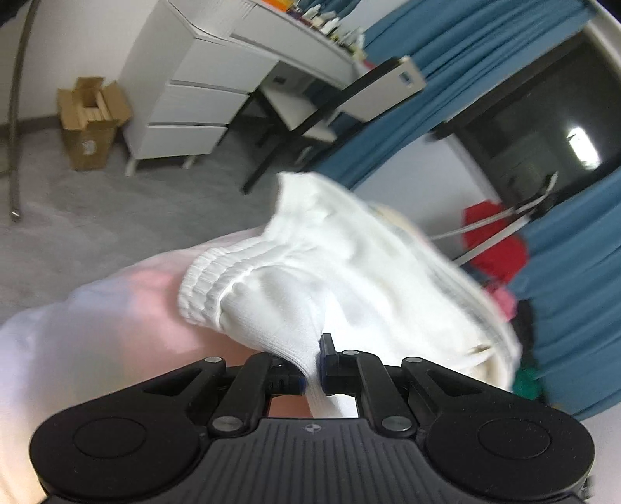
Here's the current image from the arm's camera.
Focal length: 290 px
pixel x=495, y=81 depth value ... 115.9 cm
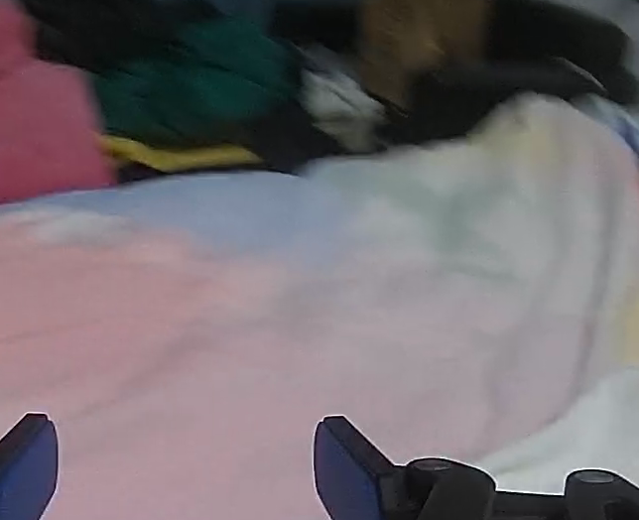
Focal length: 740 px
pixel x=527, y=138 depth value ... 75.2 cm
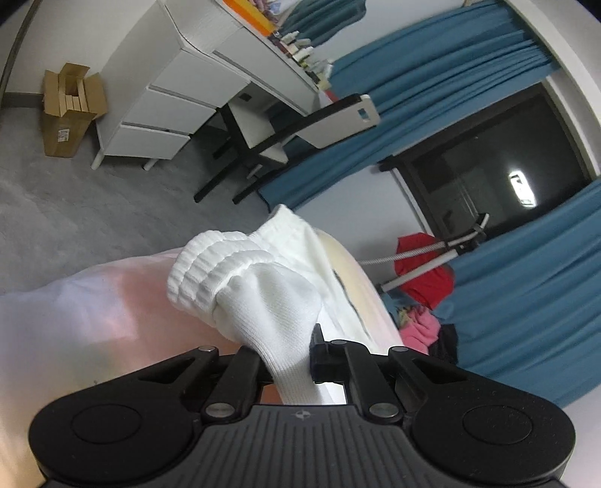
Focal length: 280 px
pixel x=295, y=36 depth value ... 118.2 cm
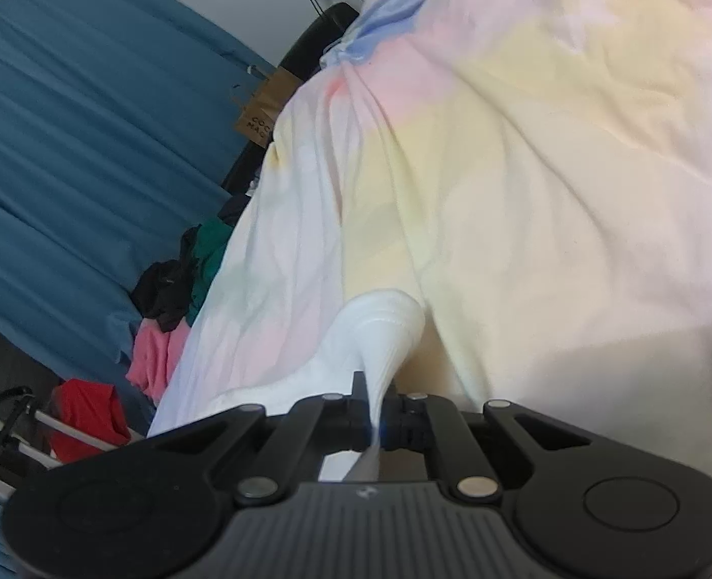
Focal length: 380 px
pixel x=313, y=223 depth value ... 34.2 cm
